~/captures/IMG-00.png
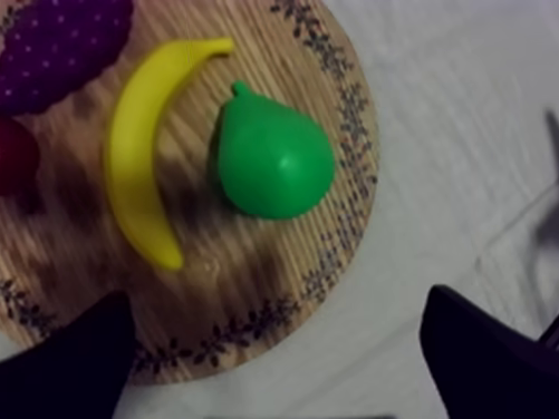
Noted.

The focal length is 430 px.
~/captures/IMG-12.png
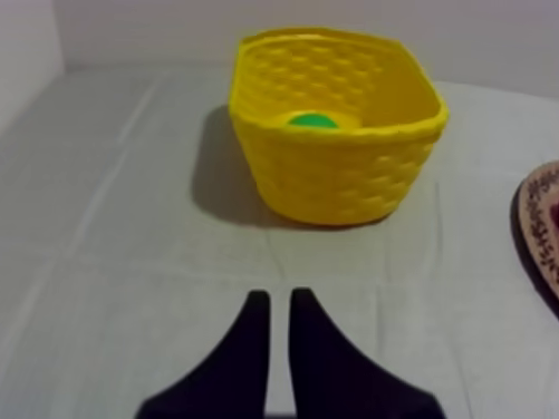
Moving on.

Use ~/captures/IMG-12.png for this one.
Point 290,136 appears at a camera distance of 32 cm.
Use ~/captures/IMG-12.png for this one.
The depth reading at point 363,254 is 38 cm.
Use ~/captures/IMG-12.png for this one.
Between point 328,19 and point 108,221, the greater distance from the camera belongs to point 328,19.
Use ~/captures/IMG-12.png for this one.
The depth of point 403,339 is 31 cm.
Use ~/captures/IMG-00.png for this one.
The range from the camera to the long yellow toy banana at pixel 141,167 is 24 cm.
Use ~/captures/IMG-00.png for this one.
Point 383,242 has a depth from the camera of 32 cm.
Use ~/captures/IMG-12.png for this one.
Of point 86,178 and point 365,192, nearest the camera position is point 365,192.
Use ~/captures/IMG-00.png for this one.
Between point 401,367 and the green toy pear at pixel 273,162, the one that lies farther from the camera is point 401,367.
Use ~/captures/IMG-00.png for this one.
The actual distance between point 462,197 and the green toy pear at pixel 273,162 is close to 18 cm.
